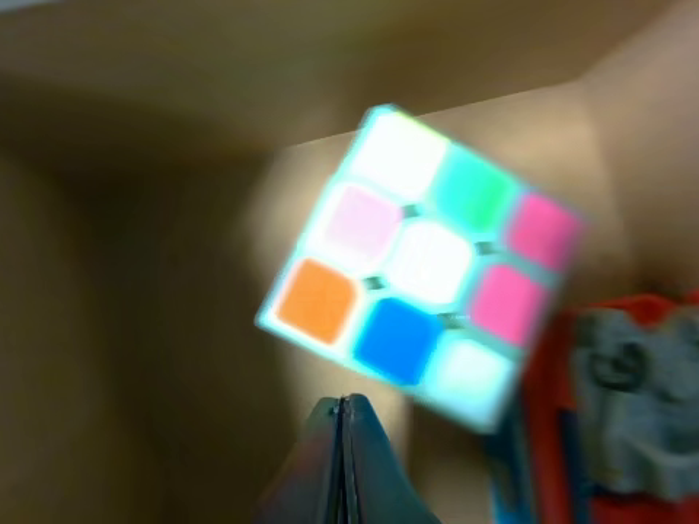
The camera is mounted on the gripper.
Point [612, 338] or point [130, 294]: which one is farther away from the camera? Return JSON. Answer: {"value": "point [130, 294]"}
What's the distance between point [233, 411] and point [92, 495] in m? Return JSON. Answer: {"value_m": 0.048}
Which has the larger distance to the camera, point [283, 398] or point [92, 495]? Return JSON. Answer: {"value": "point [283, 398]"}
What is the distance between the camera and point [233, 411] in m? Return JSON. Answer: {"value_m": 0.152}
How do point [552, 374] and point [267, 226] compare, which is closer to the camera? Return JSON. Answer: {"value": "point [552, 374]"}
